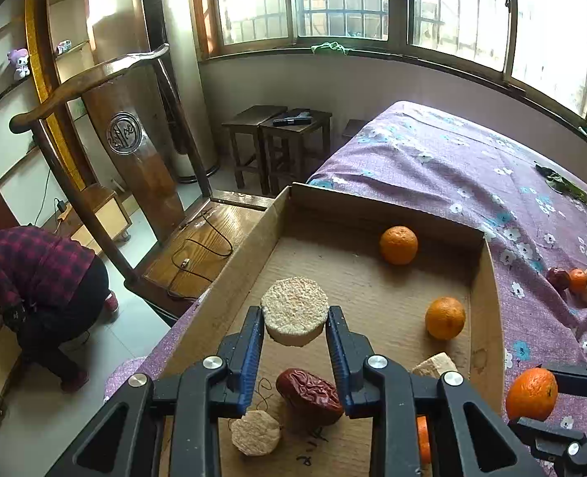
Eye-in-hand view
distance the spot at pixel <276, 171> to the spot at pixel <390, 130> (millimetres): 1153
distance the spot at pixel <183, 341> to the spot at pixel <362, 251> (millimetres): 171
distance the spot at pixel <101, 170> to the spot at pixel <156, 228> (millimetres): 1325
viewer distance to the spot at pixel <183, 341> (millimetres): 142
